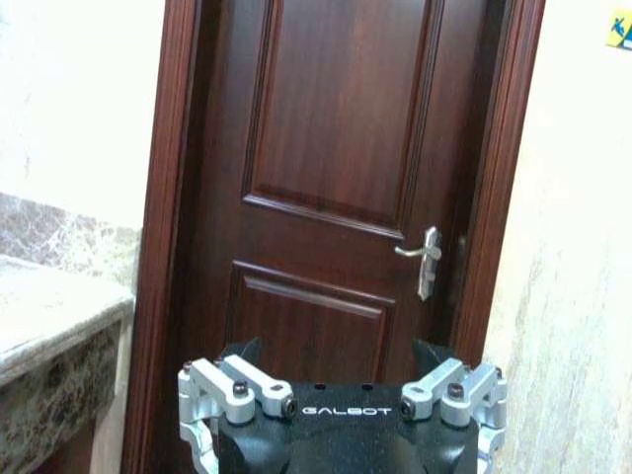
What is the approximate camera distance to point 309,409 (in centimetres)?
13.4

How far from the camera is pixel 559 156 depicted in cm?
74.1

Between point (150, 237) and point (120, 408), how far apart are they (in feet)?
1.105

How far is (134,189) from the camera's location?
0.769m

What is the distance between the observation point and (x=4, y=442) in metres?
0.505

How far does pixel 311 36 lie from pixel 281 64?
0.310 ft

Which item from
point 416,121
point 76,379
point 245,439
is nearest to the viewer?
point 245,439

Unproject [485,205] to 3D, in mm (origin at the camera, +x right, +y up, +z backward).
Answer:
(376, 61, -734)

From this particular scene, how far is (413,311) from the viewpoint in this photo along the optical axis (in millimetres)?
863

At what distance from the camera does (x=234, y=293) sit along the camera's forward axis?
0.871 meters

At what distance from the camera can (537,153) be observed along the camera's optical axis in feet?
2.435

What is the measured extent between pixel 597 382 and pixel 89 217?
1251mm

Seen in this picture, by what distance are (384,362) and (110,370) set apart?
68.3 centimetres

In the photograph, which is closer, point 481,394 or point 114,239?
point 481,394

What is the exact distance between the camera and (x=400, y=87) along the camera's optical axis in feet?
2.731

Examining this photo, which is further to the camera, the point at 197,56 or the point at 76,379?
the point at 197,56

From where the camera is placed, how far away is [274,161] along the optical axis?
850 mm

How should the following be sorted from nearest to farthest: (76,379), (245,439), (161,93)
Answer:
(245,439) < (76,379) < (161,93)

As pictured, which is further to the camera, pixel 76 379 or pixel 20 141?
pixel 20 141

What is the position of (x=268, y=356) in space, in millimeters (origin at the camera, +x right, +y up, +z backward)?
(-145, -237, -879)

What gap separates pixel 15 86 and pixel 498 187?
3.758 ft

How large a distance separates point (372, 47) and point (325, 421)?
832 mm

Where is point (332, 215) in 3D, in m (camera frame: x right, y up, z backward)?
(0.030, 0.051, -0.855)
